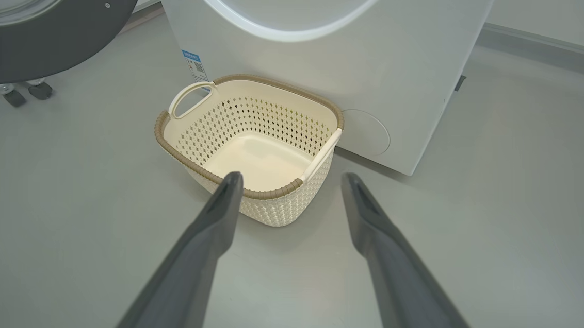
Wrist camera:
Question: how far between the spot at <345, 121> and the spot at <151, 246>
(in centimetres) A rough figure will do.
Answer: about 40 centimetres

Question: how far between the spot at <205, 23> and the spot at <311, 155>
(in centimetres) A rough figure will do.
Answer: about 33 centimetres

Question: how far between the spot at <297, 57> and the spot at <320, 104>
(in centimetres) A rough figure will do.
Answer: about 9 centimetres

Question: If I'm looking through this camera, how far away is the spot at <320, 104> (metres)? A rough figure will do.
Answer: about 0.45 metres

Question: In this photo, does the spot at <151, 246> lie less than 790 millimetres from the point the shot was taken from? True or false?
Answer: true

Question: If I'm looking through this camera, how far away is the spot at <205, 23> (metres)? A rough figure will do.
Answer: about 0.49 metres

